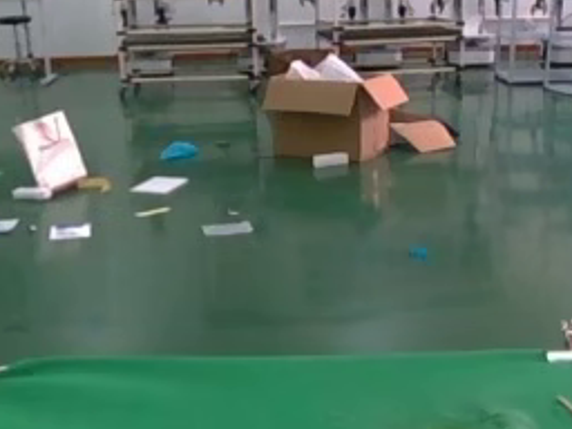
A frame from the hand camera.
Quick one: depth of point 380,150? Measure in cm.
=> 433.3
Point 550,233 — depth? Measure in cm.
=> 322.1
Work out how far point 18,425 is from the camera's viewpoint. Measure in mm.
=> 700
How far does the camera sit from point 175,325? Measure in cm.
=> 264.2
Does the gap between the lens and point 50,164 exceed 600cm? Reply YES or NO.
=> NO
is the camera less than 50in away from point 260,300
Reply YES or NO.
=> NO
